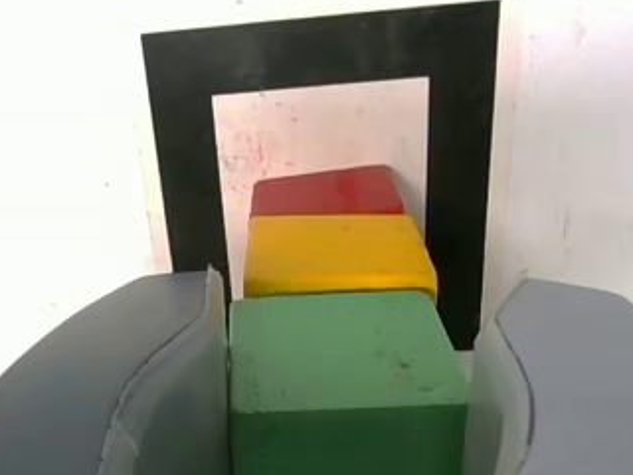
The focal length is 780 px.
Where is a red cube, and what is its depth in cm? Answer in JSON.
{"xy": [329, 192], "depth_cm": 21.3}
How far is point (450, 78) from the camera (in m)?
0.214
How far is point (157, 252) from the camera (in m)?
0.246
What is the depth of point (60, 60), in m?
0.220
